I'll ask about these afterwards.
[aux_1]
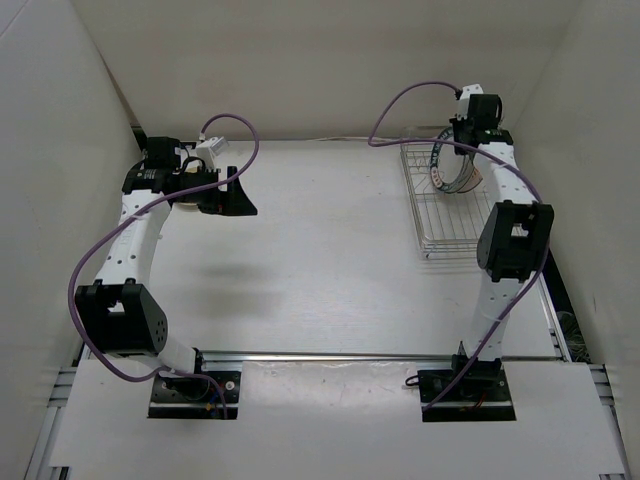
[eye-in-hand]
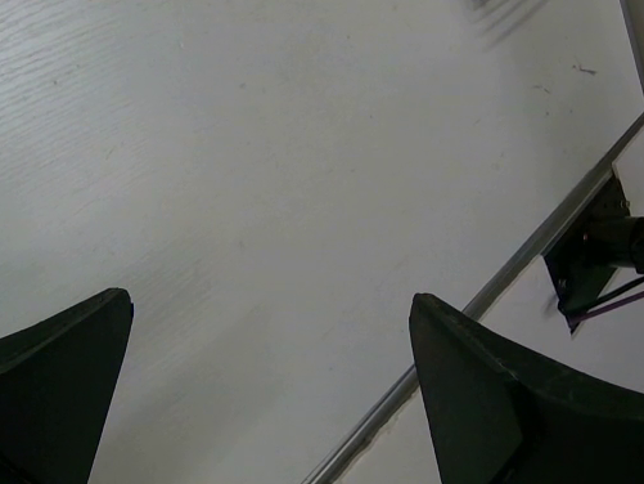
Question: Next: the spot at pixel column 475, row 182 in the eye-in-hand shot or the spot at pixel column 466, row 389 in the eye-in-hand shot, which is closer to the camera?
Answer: The spot at pixel column 466, row 389 in the eye-in-hand shot

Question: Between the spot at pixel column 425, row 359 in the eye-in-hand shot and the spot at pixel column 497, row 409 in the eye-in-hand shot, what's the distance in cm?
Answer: About 4.5 cm

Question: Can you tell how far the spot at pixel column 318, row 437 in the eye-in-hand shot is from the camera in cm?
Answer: About 43.5 cm

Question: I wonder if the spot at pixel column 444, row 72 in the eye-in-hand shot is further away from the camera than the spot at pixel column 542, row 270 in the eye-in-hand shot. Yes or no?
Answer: No

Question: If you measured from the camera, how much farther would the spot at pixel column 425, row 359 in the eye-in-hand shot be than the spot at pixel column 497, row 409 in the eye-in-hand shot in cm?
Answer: About 4.5 cm

